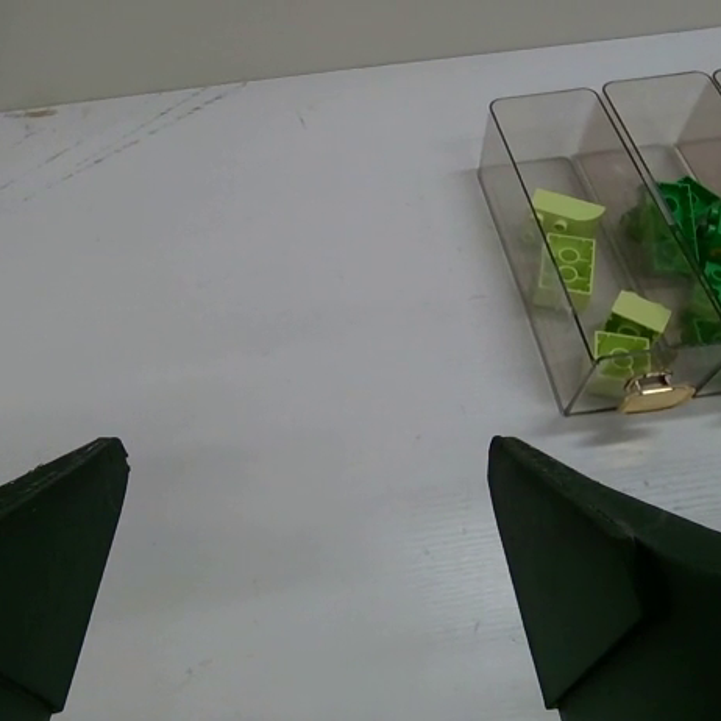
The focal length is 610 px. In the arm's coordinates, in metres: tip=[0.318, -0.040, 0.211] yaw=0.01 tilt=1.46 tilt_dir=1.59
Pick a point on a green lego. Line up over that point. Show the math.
Green lego: at (635, 316)
Where the gripper would land: (340, 622)
Gap right in the image ≈ 0.183 m
Gap up in the image ≈ 0.163 m
Image right, in the arm's axes = (cos(yaw), sin(yaw)) = (cos(0.01), sin(0.01)) = (1.000, 0.010)
Image up, in the arm's axes = (-sin(yaw), cos(yaw)) = (-0.010, 1.000)
Move = gap right × image right + gap up × image up = 0.183 × (1.000, 0.010) + 0.163 × (-0.010, 1.000) = (0.181, 0.165) m
Target = tip + move = (0.318, -0.040) + (0.181, 0.165) = (0.499, 0.125) m
Distance to move = √(0.181² + 0.165²) = 0.245 m
Already lined up (within 0.02 m)? 0.245 ≥ 0.02, so no
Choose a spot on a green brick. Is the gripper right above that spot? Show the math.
Green brick: at (607, 381)
Where the gripper would land: (340, 622)
Gap right in the image ≈ 0.152 m
Gap up in the image ≈ 0.114 m
Image right, in the arm's axes = (cos(yaw), sin(yaw)) = (cos(0.01), sin(0.01)) = (1.000, 0.010)
Image up, in the arm's axes = (-sin(yaw), cos(yaw)) = (-0.010, 1.000)
Move = gap right × image right + gap up × image up = 0.152 × (1.000, 0.010) + 0.114 × (-0.010, 1.000) = (0.151, 0.116) m
Target = tip + move = (0.318, -0.040) + (0.151, 0.116) = (0.469, 0.076) m
Distance to move = √(0.151² + 0.116²) = 0.190 m
Lined up (within 0.02 m)? 0.190 ≥ 0.02, so no
